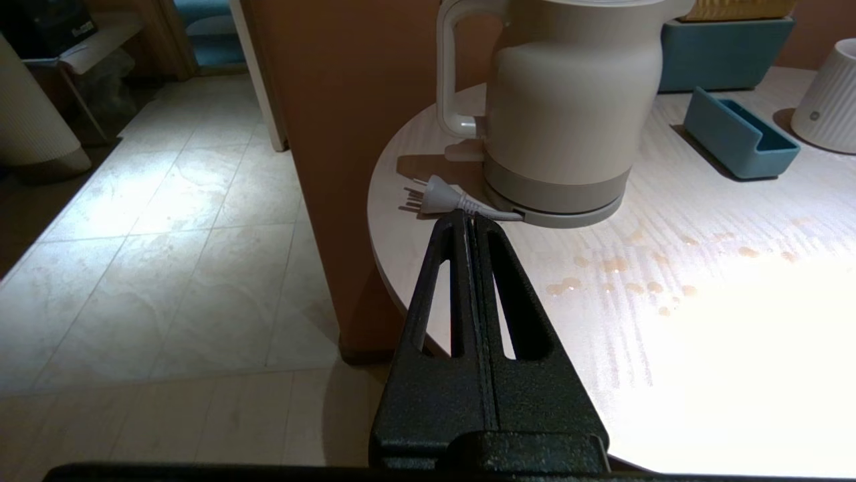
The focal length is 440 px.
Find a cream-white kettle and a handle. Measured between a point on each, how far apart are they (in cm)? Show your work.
Cream-white kettle: at (578, 51), depth ≈ 32.6 cm
Handle: at (456, 124), depth ≈ 41.9 cm
Gap in the image plane ≈ 9.0 cm
Depth gap = 41.9 − 32.6 = 9.3 cm
Distance = √(gap in the image plane² + depth gap²) = √(9.0² + 9.3²) = 12.9 cm
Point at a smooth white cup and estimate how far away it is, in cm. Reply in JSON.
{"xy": [824, 116], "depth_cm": 49.6}
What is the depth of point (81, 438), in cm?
110.1
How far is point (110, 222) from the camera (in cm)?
167.7
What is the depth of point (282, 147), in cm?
201.6
